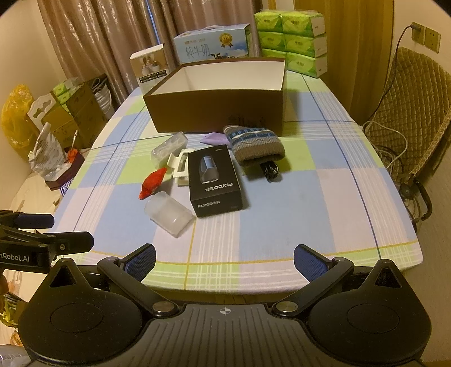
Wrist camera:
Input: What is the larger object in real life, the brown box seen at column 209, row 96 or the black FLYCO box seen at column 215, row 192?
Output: The brown box.
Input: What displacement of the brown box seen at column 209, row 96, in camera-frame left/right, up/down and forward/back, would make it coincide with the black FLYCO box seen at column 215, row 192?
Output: 0.020 metres right / 0.211 metres down / 0.097 metres back.
